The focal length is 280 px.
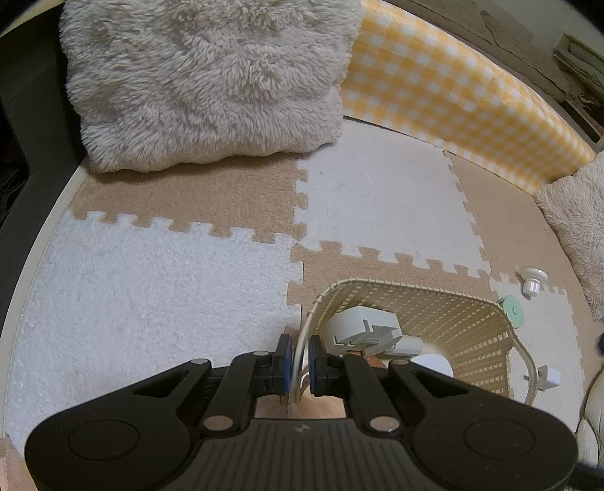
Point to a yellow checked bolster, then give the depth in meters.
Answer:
[472,102], 0.353 meters

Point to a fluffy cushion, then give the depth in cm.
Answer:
(211, 79), 21.8 cm

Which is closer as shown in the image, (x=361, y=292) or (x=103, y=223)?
(x=361, y=292)

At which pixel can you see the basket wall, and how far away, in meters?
(453, 321), 0.231 meters

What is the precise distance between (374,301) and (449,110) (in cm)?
41.6

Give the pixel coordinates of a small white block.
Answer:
(549,376)

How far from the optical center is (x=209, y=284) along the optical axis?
0.260 meters

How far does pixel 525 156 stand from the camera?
43.5 cm

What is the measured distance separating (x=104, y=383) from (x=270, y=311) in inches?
6.84

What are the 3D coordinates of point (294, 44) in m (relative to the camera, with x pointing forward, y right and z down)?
(0.221, -0.006, -0.242)

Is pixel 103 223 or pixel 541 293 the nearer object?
pixel 103 223

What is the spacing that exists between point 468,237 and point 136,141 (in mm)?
460

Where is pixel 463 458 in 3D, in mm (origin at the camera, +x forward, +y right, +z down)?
(43, 34, 39)

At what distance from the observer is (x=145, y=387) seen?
7.2cm

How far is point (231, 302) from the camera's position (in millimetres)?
257

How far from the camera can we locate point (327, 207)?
33.6 centimetres

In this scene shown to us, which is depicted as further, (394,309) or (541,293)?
(541,293)

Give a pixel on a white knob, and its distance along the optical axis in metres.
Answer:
[531, 281], 0.331 metres

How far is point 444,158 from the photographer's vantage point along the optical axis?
1.512ft

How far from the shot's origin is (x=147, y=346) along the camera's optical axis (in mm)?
221

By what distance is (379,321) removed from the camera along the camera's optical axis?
0.209m

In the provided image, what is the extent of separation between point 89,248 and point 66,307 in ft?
0.231
